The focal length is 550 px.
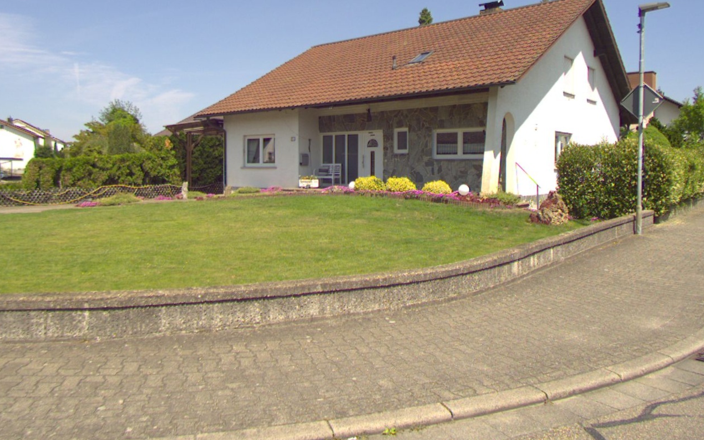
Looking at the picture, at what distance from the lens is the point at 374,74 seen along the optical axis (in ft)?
65.8

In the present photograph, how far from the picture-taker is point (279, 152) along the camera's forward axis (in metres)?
22.0

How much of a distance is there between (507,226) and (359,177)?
6.39 meters

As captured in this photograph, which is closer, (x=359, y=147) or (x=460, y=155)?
(x=460, y=155)

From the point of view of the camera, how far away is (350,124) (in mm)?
21221

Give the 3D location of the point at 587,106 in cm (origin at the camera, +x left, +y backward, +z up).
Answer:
(-936, -2236, 439)

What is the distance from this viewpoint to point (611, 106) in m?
24.9

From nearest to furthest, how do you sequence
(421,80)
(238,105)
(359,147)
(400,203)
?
1. (400,203)
2. (421,80)
3. (359,147)
4. (238,105)

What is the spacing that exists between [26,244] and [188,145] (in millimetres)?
17984

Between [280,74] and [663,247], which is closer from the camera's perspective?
[663,247]

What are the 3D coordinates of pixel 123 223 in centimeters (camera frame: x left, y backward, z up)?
(530, -1251, -8)

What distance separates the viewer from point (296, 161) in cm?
2149

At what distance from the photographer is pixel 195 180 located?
91.6ft

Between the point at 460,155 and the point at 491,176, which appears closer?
the point at 491,176

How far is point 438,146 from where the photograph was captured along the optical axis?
1918 cm

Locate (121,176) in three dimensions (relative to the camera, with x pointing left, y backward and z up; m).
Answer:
(10.49, -24.33, 1.89)

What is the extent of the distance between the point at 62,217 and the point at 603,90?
21471 mm

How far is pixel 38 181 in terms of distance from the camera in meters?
22.2

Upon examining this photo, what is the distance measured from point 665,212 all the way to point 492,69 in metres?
5.77

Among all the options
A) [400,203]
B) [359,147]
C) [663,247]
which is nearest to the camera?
[663,247]

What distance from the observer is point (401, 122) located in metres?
19.8

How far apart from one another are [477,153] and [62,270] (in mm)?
13796

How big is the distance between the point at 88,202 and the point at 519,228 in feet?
47.4
